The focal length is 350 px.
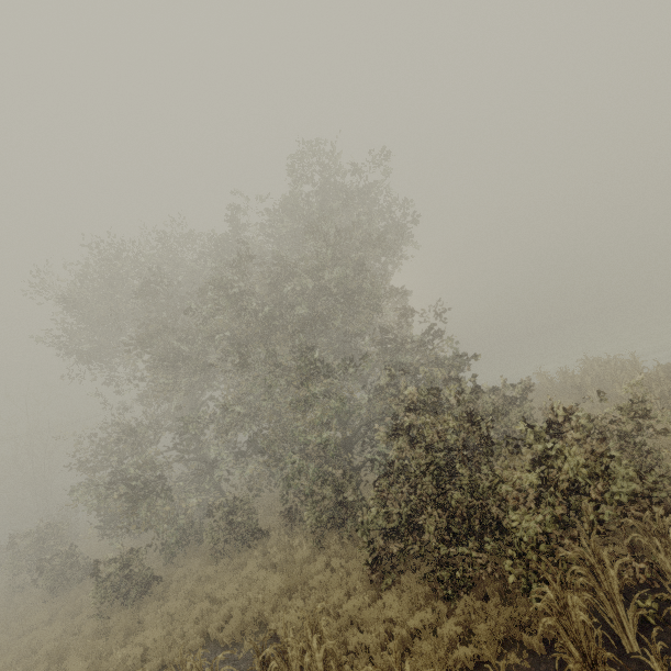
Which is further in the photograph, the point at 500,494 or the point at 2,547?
the point at 2,547

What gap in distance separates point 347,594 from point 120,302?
52.2ft

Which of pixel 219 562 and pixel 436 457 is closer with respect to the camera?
pixel 436 457

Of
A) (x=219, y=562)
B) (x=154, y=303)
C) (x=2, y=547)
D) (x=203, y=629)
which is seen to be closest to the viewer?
(x=203, y=629)

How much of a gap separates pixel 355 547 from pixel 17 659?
1289cm

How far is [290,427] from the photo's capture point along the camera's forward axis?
636 inches

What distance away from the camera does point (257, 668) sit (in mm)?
6406

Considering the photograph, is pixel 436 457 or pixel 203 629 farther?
pixel 203 629

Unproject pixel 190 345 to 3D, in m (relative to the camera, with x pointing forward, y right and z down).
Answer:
(17.77, -7.28, 0.47)

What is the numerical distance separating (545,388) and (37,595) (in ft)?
99.4

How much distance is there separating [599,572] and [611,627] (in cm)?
125

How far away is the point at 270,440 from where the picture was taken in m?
14.4

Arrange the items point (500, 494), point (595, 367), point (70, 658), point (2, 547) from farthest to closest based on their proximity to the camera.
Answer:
point (2, 547) > point (595, 367) > point (70, 658) > point (500, 494)

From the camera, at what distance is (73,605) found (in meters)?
15.3

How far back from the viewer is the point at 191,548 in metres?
17.1

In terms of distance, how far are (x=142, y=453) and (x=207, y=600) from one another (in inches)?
351

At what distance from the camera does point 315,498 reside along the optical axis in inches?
525

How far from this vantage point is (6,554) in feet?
93.8

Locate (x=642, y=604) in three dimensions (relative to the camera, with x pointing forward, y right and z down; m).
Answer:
(5.92, 5.17, 4.51)

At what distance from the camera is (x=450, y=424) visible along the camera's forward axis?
25.3 feet

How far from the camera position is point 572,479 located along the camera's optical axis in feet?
23.5
